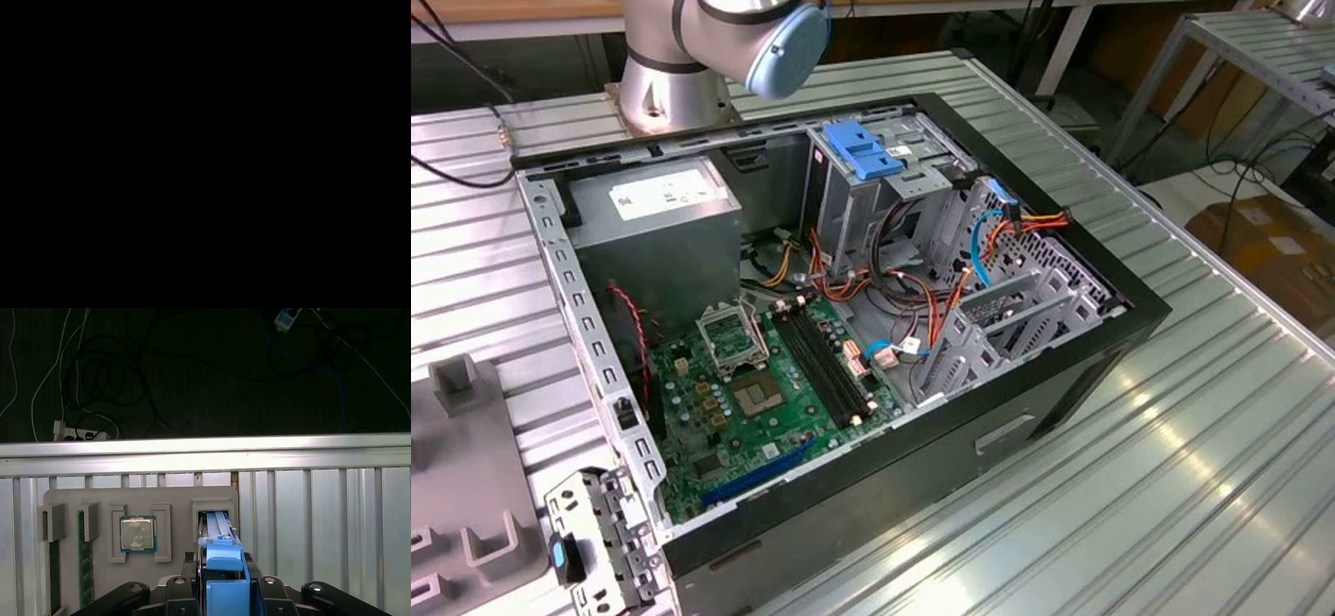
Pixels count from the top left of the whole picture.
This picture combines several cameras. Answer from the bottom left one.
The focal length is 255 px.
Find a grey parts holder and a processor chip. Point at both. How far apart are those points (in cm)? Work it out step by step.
Grey parts holder: pixel (174, 497), depth ≈ 26.9 cm
Processor chip: pixel (138, 534), depth ≈ 25.6 cm
Offset in the image plane ≈ 5.0 cm
Depth offset = 26.9 - 25.6 = 1.3 cm
Straight-line distance = √(offset in the image plane² + depth offset²) = √(5.0² + 1.3²) = 5.2 cm
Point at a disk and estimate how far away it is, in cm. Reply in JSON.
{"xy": [216, 525], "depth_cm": 19.2}
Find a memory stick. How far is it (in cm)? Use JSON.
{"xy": [82, 561], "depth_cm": 24.7}
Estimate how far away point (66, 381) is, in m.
1.12
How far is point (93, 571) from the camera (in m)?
0.27
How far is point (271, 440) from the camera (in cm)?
27.8
